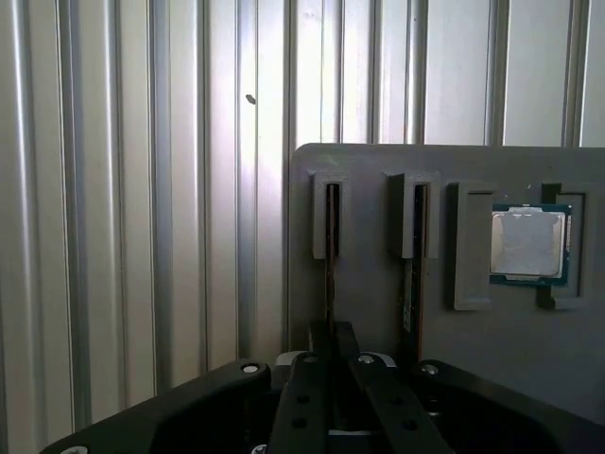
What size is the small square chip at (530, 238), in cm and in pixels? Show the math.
Real span ≈ 3.7 cm
Edges: (530, 205), (530, 285)
Span in the image = 285 - 205 = 80 px
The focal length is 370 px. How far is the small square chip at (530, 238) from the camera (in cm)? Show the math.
Distance = focal length · real span / span in the image = 370 · 3.7 / 80 = 17.1 cm
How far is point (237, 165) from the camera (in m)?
0.175
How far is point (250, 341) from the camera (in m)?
0.182
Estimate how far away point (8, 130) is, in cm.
16.9
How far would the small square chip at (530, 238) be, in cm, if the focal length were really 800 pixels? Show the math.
Distance = focal length · real span / span in the image = 800 · 3.7 / 80 = 37.0 cm
